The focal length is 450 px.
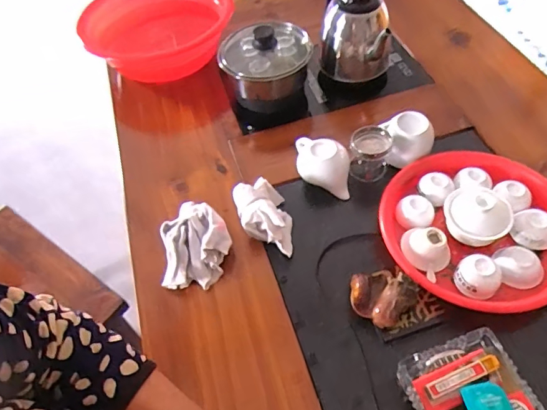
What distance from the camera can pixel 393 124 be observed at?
0.702 meters

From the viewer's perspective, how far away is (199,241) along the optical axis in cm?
63.2

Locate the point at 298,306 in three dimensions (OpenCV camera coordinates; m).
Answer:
(0.034, 0.135, 0.602)

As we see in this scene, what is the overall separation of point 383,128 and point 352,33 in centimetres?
22.2

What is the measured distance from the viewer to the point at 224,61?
2.679 feet

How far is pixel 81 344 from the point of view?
35.5 centimetres

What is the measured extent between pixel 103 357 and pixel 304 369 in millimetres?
284

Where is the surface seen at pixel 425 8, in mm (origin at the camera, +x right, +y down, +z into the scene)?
(296, -382, 880)

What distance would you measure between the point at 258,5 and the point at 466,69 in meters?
0.506

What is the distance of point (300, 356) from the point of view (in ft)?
1.888

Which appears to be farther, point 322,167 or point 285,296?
point 322,167

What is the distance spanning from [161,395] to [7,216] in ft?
3.275

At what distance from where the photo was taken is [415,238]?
0.614 meters

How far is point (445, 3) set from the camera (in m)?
0.890

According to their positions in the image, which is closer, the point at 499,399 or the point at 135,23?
the point at 499,399

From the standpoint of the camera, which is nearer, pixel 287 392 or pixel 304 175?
pixel 287 392

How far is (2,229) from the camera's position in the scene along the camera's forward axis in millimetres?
1130

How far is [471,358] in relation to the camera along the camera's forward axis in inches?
19.50

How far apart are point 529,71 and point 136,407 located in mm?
941

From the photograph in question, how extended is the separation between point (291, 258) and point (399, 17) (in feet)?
1.787

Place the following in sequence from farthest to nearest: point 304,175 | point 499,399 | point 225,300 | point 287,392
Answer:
point 304,175 → point 225,300 → point 287,392 → point 499,399

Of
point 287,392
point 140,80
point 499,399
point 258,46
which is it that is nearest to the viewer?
point 499,399

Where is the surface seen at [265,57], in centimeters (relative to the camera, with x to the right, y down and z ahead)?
(-1.4, -25.9, 79.4)
